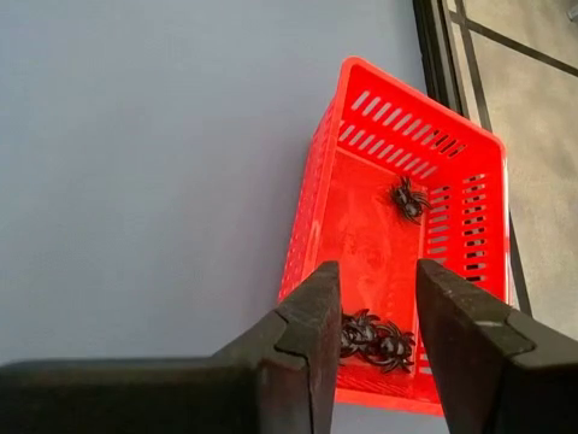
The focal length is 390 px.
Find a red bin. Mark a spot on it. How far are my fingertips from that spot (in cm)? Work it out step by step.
Where the fingertips would meet: at (375, 283), depth ≈ 10.9 cm
Red bin: at (349, 181), depth ≈ 23.8 cm
Forward = object depth − fingertip depth = 23.8 − 10.9 = 12.9 cm
Right of the fingertips ≈ -0.3 cm
Down from the fingertips ≈ -4.0 cm
Total distance = √(forward² + right² + down²) = √(12.9² + (-0.3)² + (-4.0)²) = 13.5 cm
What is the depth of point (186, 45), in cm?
21.1
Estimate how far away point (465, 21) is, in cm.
187.9
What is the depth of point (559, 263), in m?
1.702
